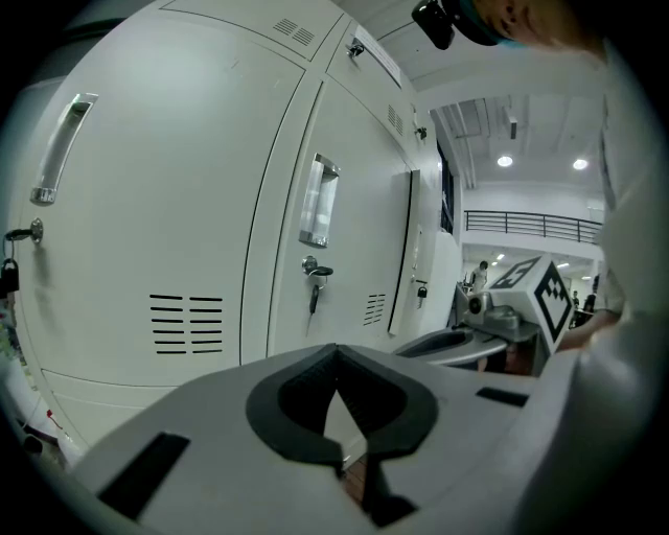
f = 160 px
Q: Depth reading at the handle at pixel [320, 199] in m? Tell me briefly.
A: The camera sees the handle at pixel [320, 199] at a depth of 0.179 m.
Q: Could you estimate how far the spot at pixel [443, 268] is from the camera in m? Tell me briefly.
A: The spot at pixel [443, 268] appears at a camera distance of 0.556 m.
Q: Depth estimate for the spot at pixel [207, 259], please. (Unit: m) Tell me briefly.
A: The estimated depth of the spot at pixel [207, 259] from the camera is 0.117 m.
Q: Please report the distance between the lens and the spot at pixel [209, 253]. (Unit: m) Tell me briefly.
A: The depth of the spot at pixel [209, 253] is 0.118 m.
